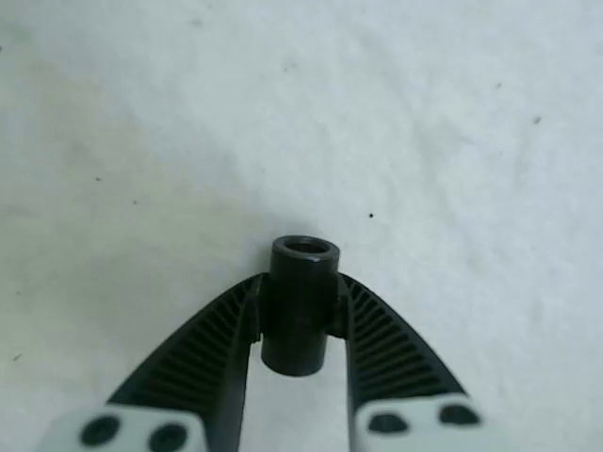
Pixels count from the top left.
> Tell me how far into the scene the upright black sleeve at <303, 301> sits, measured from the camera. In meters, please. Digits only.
0.109
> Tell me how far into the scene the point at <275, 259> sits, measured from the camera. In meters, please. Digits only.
0.109
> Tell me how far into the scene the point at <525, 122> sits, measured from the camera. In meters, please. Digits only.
0.110
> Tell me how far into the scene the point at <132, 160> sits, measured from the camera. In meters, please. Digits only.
0.113
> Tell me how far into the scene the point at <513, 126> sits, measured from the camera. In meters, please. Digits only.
0.111
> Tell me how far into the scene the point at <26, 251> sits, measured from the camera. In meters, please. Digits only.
0.119
